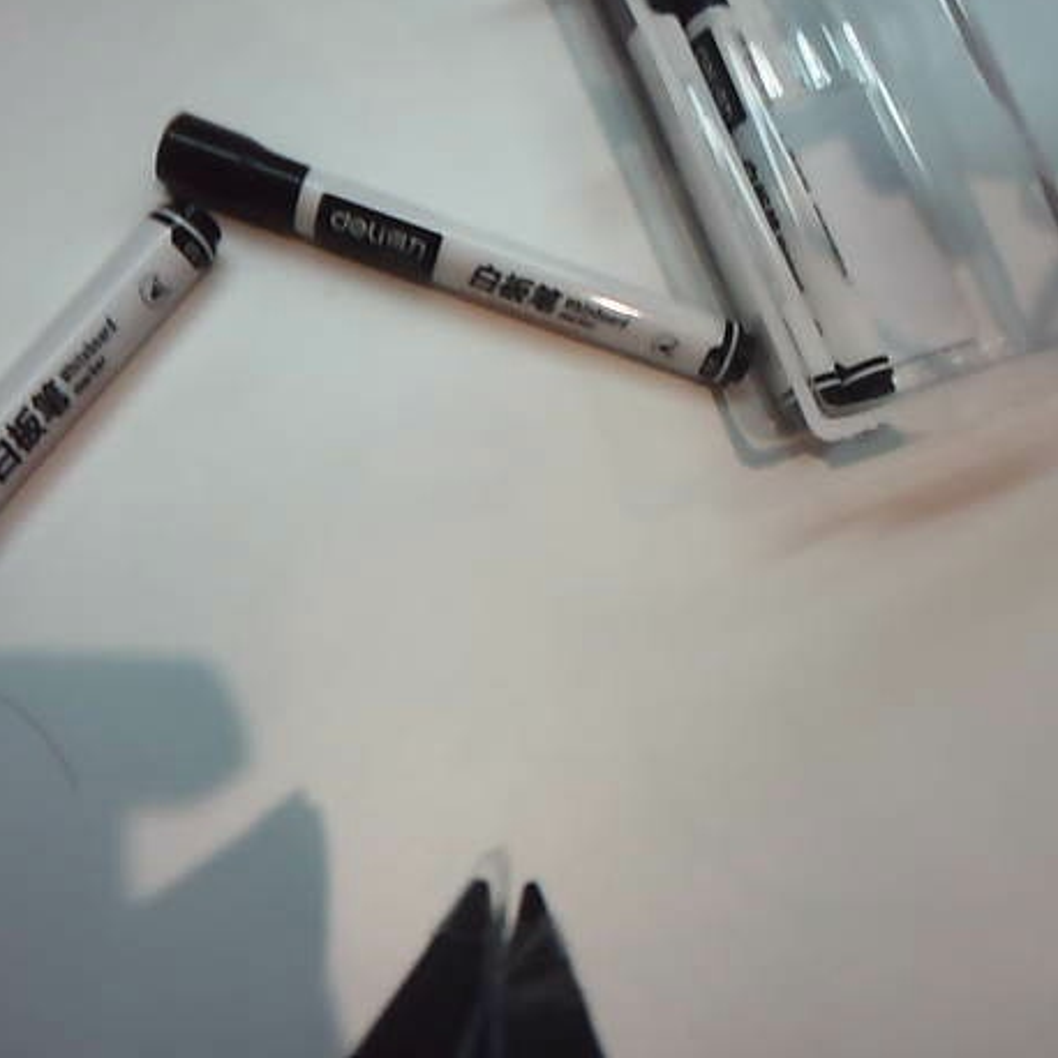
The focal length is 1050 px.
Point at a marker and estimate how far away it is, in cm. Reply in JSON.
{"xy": [215, 167], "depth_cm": 23.5}
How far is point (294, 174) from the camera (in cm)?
23.9
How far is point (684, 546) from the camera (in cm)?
25.4
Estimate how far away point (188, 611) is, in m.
0.219
